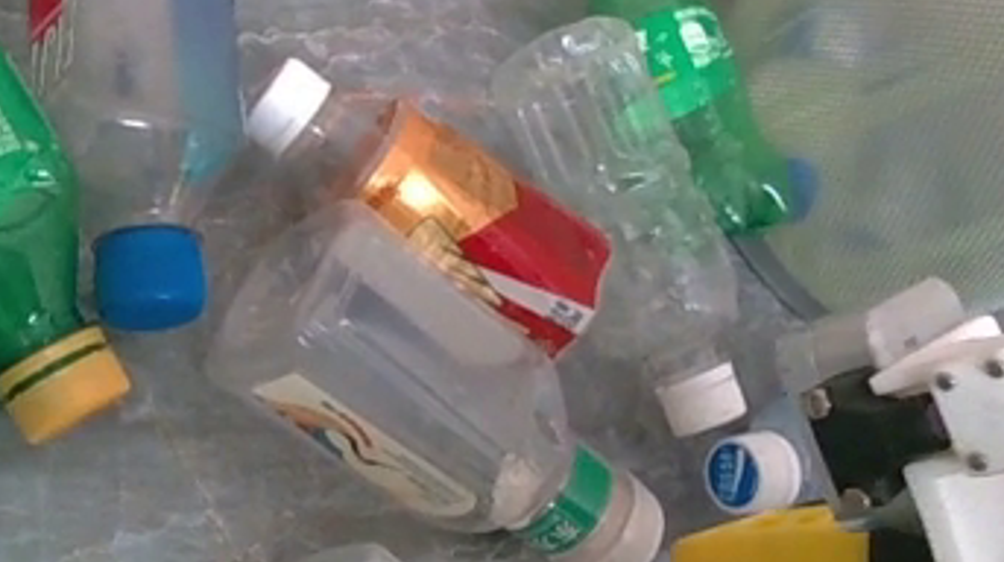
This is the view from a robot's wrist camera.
Q1. Suppose the image is mirrored top-to-bottom; is the green Sprite bottle at 739,171 then positioned higher in it than the yellow-orange cap at 68,381?
A1. No

Q2. Which direction would be a mistaken instruction for sliding from the yellow-orange cap at 68,381 over to the green Sprite bottle at 739,171 in this image, right or left?
A2. Left

Q3. Measuring each object's horizontal distance from the right edge of the image, which is closer, the green Sprite bottle at 739,171 or the yellow-orange cap at 68,381?
A3. The green Sprite bottle

Q4. In standard image coordinates, where y grows downward, which of the green Sprite bottle at 739,171 or the yellow-orange cap at 68,381 has the larger y value?
A4. The yellow-orange cap

